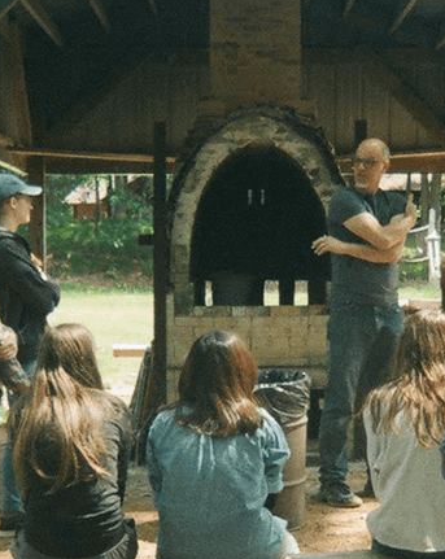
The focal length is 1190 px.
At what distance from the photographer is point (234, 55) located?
30.4ft

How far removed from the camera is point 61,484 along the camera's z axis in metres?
3.89

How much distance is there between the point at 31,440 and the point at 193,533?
64cm

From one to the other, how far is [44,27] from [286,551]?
7.73 m

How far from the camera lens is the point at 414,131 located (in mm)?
12398

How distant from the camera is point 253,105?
8.82 meters

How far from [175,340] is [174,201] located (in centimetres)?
102

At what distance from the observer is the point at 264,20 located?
30.6 feet

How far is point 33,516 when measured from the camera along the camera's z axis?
3.95 metres

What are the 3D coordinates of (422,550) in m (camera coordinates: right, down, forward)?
(0.70, 0.95, 4.15)

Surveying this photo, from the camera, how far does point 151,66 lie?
12230 mm

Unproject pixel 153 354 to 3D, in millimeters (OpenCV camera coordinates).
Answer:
(-526, 577, 9125)

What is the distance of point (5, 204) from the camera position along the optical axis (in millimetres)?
5639

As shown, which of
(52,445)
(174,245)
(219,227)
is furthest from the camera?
(219,227)

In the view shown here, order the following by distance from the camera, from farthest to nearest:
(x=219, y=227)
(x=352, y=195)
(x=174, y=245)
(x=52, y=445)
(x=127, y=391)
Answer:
(x=127, y=391) > (x=219, y=227) > (x=174, y=245) > (x=352, y=195) > (x=52, y=445)

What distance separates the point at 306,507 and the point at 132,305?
16.5 metres

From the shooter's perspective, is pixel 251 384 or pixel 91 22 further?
pixel 91 22

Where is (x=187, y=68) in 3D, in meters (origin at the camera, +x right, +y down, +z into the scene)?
(-0.36, -2.17, 12.25)

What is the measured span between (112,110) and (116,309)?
1021 cm

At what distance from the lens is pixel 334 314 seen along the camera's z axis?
21.9 ft

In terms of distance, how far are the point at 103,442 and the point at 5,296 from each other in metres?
2.10

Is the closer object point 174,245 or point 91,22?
point 174,245

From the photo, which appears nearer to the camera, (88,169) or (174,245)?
(174,245)
